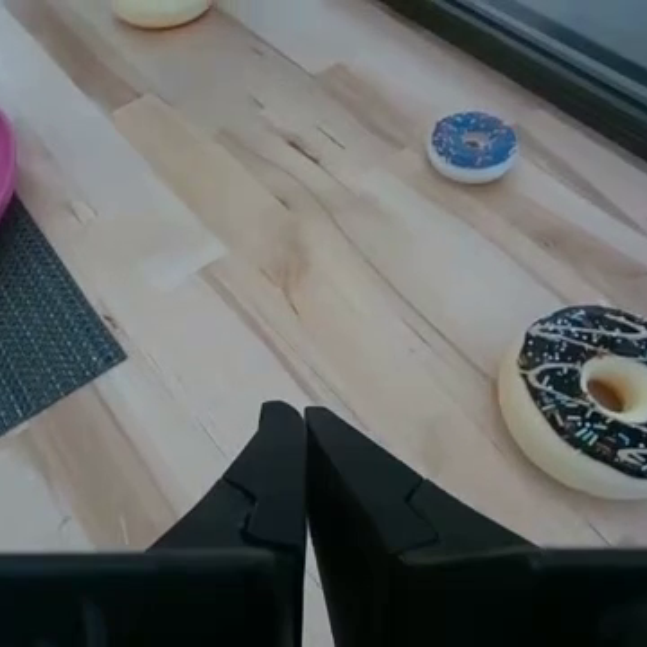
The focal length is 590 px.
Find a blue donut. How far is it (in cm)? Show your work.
Position in the image: (473, 137)
Opposite edges: (432, 140), (516, 140)
Size in the image = 516 - 432 = 84 px
Actual size ≈ 4.6 cm
Distance = focal length * actual size / size in the image = 590 * 4.6 / 84 = 32.3 cm
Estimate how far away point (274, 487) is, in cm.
7.2
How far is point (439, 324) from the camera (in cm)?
28.5
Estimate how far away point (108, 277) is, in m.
0.311
